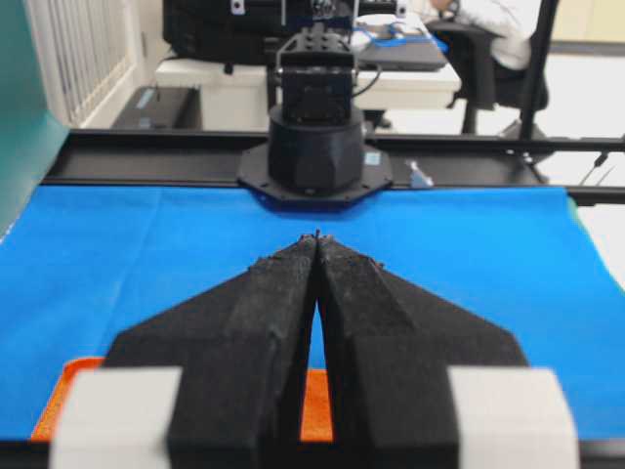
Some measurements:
the surface at (566, 27) camera depth (centimeters) = 378.6
nearer the camera, the surface at (65, 92) or the surface at (477, 169) = surface at (477, 169)
lens-to-surface at (571, 181) distance (centimeters) = 84.7
camera depth of the surface at (513, 77) (centimeters) = 188.1
the surface at (544, 165) z distance from camera (centimeters) = 89.1
point-to-point distance the surface at (395, 134)–the surface at (544, 165) (centimeters) = 22.1
the surface at (65, 92) distance from the surface at (571, 181) (centimeters) = 87.0
true distance the surface at (477, 169) to the surface at (566, 27) (centimeters) = 342.1
